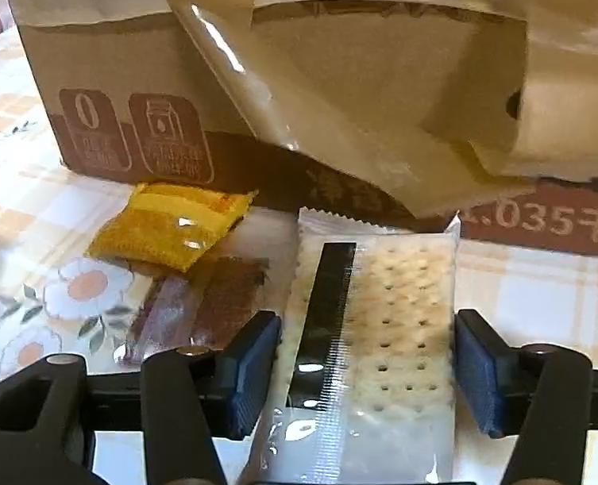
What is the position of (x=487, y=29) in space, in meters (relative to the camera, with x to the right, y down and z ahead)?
(0.052, -0.059, 0.152)

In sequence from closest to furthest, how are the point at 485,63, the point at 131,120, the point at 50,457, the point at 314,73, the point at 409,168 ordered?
the point at 50,457 → the point at 409,168 → the point at 485,63 → the point at 314,73 → the point at 131,120

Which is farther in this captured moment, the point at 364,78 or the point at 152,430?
the point at 364,78

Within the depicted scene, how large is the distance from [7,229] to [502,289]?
0.22m

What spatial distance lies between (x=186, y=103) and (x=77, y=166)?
0.299 ft

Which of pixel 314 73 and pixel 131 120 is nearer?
pixel 314 73

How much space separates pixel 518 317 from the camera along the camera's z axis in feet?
0.59

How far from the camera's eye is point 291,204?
232 millimetres

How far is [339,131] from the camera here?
13.3 cm

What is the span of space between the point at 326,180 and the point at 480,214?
2.26 inches

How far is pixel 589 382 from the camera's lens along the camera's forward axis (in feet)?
0.26

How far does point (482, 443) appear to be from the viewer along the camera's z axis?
0.440ft

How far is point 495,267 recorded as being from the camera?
199 mm

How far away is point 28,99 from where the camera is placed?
1.241 ft

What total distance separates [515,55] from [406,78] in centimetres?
3.5

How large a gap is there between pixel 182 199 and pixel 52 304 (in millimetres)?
68

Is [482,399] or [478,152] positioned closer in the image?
[482,399]

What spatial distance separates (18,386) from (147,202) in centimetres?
16.1

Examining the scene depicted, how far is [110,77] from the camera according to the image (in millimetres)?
227

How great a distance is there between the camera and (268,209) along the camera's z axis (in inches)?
9.43

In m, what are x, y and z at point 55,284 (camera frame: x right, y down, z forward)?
(-0.100, 0.019, 0.228)

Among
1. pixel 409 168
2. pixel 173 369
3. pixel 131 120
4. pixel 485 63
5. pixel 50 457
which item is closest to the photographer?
pixel 50 457

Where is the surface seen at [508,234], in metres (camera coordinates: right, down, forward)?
(0.073, -0.002, 0.200)
